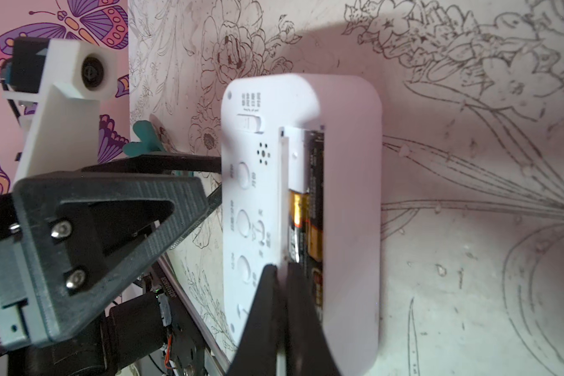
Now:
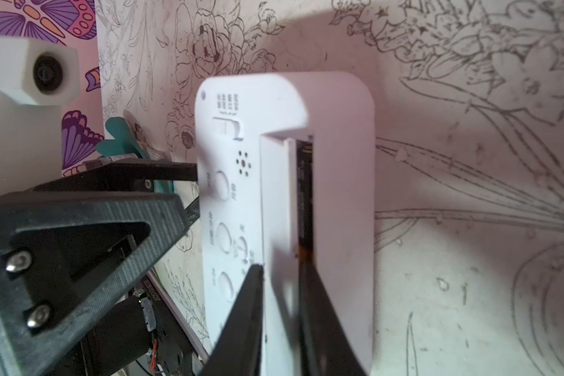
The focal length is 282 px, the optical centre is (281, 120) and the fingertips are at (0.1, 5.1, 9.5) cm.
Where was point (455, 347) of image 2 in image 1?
[452, 330]
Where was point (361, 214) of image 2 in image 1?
[369, 204]
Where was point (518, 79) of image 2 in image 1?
[505, 81]
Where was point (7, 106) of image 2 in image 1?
[59, 99]
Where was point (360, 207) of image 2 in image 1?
[368, 197]
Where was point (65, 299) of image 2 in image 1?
[98, 268]
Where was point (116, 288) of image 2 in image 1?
[142, 259]
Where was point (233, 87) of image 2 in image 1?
[256, 87]
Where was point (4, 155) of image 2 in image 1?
[54, 141]
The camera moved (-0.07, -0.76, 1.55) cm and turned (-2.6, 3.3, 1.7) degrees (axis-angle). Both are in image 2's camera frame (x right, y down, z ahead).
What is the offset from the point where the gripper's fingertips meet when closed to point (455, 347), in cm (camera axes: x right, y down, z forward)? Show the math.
Match in image 1: (452, 330)
Lens distortion: small
Without the rotation = (452, 330) rotated by (2.6, -3.3, -1.7) degrees = (431, 300)
Disparity in y = 300 - 347 = -47 px
Pixels from centre = 300 - 120 = 180 px
Depth = (focal length * move down - pixels from centre * move ahead) / disparity = (282 * (-0.76) - 180 * 1.55) / (-47) = (-214.32 - 279) / (-47) = -493.32 / (-47) = 10.5 cm
Right of the camera ~ 6.5 cm
Down from the camera ~ 7.9 cm
Offset = (right, down, depth) - fingertips = (6.5, 7.9, 10.5) - (0.1, 5.1, 9.5) = (6.4, 2.8, 1.0) cm
If I closed now, would that point be between the fingertips? no
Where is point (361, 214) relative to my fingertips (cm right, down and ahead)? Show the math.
Match in image 1: (369, 204)
Lens distortion: small
Without the rotation = (369, 204) rotated by (2.6, -3.3, -1.7) degrees = (353, 187)
Disparity in y = 187 - 214 = -27 px
Pixels from centre = 187 - 120 = 67 px
Depth = (focal length * move down - pixels from centre * move ahead) / disparity = (282 * (-0.76) - 67 * 1.55) / (-27) = (-214.32 - 103.85) / (-27) = -318.17 / (-27) = 11.8 cm
Right of the camera ~ 3.4 cm
Down from the camera ~ 3.7 cm
Offset = (right, down, depth) - fingertips = (3.4, 3.7, 11.8) - (0.1, 5.1, 9.5) = (3.3, -1.4, 2.3) cm
If I closed now, would that point be between the fingertips? no
